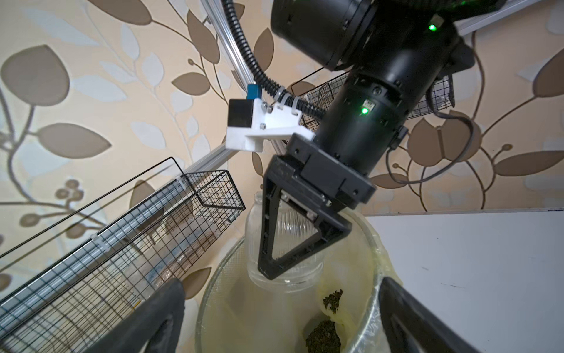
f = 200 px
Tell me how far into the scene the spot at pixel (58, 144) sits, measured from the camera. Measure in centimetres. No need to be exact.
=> about 34 cm
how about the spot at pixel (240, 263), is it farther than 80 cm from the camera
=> no
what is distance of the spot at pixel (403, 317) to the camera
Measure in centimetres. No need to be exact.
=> about 8 cm
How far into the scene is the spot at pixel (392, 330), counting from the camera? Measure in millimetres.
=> about 84 mm
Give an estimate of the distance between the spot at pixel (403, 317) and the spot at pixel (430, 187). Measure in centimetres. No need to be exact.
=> about 65 cm
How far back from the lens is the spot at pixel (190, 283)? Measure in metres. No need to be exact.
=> about 0.46 m
